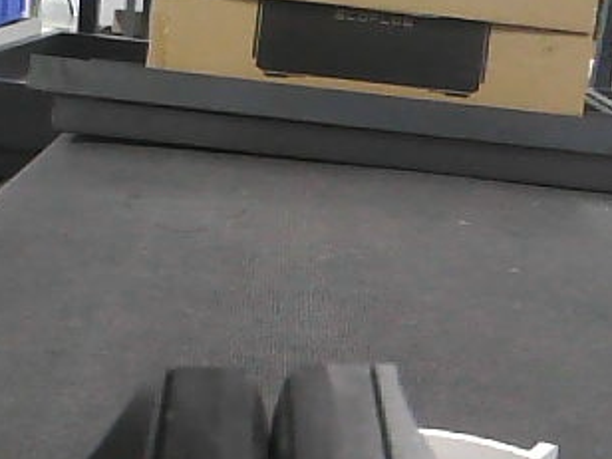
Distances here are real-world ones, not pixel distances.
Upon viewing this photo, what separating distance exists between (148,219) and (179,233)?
1.54 inches

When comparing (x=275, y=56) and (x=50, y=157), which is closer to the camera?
(x=50, y=157)

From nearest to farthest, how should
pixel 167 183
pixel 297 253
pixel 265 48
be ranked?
pixel 297 253, pixel 167 183, pixel 265 48

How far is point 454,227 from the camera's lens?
0.825 m

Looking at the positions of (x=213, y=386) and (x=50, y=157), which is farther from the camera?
(x=50, y=157)

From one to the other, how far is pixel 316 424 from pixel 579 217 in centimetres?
84.2

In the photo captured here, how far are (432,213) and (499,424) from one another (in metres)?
0.370

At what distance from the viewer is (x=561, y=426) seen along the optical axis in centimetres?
51.3

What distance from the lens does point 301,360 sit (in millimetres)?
550

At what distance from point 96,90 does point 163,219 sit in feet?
0.822

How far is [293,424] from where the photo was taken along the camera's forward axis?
10.1 centimetres

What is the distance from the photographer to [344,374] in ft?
0.361

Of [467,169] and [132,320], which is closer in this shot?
[132,320]

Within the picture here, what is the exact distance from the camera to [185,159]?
94.4cm

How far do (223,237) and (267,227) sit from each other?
4.6 cm

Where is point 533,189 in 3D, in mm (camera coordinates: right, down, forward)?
(225, -40, 983)

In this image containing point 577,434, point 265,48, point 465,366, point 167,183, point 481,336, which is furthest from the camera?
point 265,48

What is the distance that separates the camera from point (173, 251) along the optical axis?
0.698 metres

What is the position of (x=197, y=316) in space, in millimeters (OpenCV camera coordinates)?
(-65, 52, 592)

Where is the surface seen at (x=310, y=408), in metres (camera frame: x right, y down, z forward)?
(0.001, 0.018, 0.103)

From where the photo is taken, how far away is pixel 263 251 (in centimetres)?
71.8

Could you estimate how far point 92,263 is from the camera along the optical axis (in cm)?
65.9

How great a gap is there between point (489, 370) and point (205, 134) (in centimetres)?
49.5
